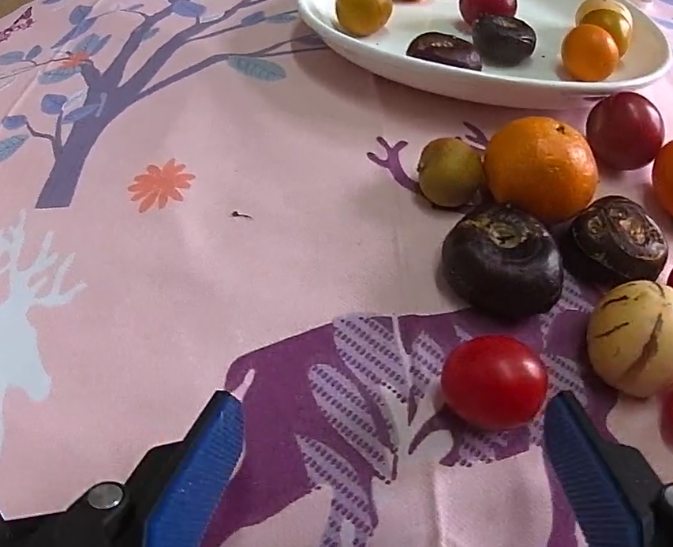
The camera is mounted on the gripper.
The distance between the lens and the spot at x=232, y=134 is 23.5cm.
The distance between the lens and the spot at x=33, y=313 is 17.5cm.
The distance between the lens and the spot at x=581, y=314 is 16.4cm.
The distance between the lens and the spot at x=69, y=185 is 22.2cm.
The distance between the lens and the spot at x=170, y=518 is 7.7cm.
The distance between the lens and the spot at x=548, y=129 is 16.7cm.
